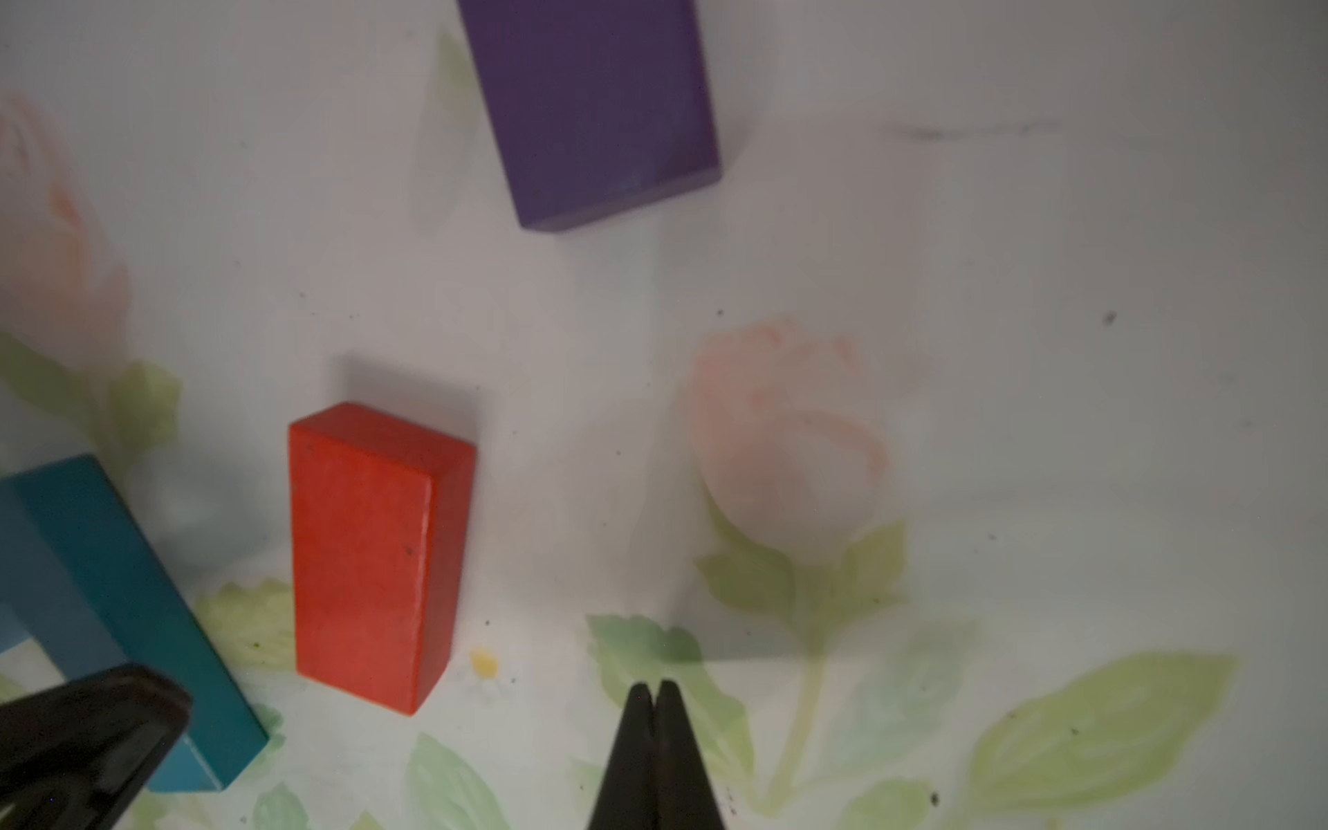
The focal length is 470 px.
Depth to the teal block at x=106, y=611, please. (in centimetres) 10.9
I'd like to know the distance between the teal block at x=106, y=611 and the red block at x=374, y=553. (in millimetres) 81
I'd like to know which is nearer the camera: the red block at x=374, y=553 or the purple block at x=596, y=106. purple block
